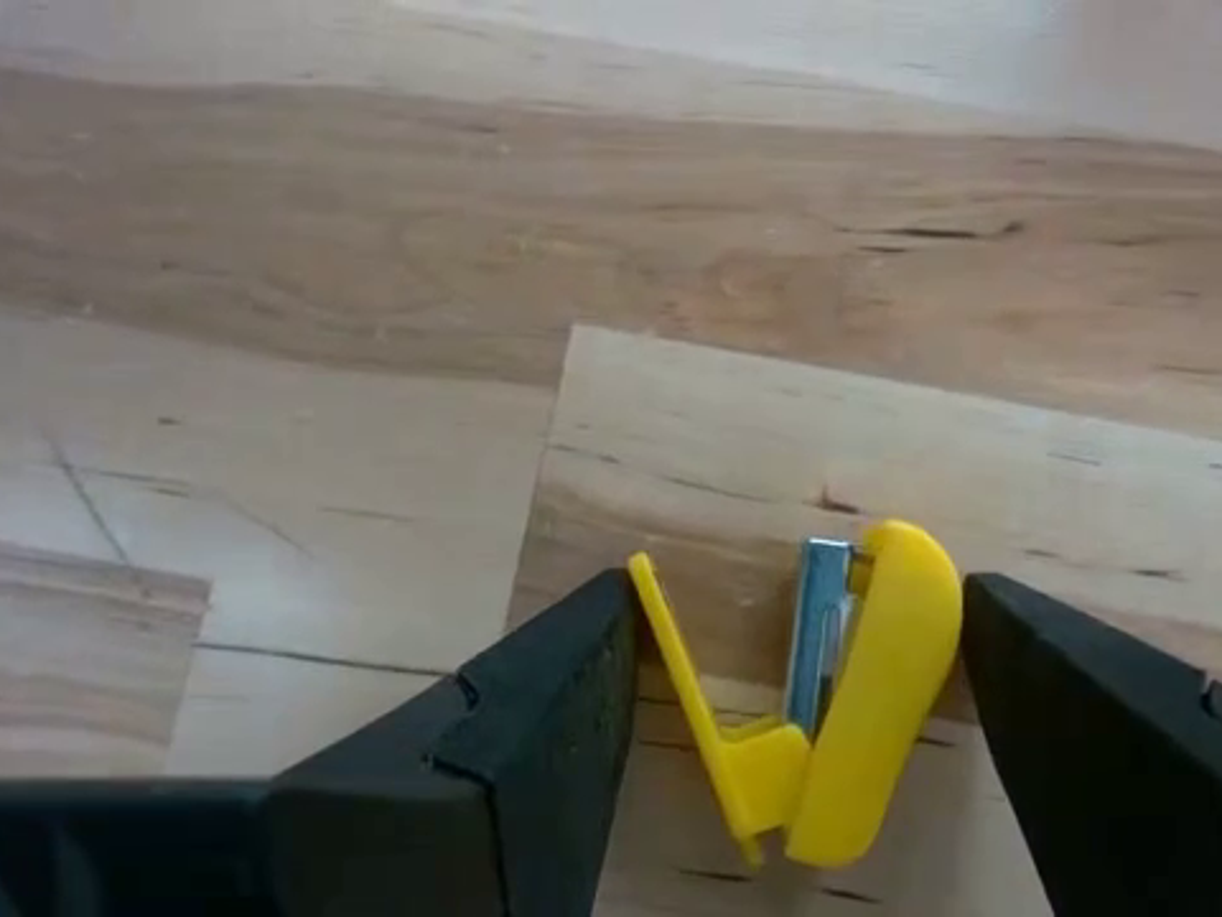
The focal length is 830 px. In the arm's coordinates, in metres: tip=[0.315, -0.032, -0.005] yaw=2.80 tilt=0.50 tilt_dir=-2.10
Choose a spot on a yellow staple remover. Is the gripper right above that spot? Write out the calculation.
Yellow staple remover: pixel (877, 676)
Going straight down, the gripper lands at: (803, 609)
Offset right in the picture ~ 0.007 m
Offset up in the picture ~ -0.007 m
Picture right, in the arm's axes = (cos(yaw), sin(yaw)) = (cos(2.80), sin(2.80)) = (-0.942, 0.335)
Picture up, in the arm's axes = (-sin(yaw), cos(yaw)) = (-0.335, -0.942)
Move = offset right * picture right + offset up * picture up = 0.007 * (-0.942, 0.335) + (-0.007) * (-0.335, -0.942) = (-0.004, 0.009) m
New position = tip + move = (0.315, -0.032) + (-0.004, 0.009) = (0.311, -0.023) m
Length of the move = sqrt((-0.004)**2 + 0.009**2) = 0.010 m
Lined up (within 0.02 m)? 0.010 < 0.02, so yes
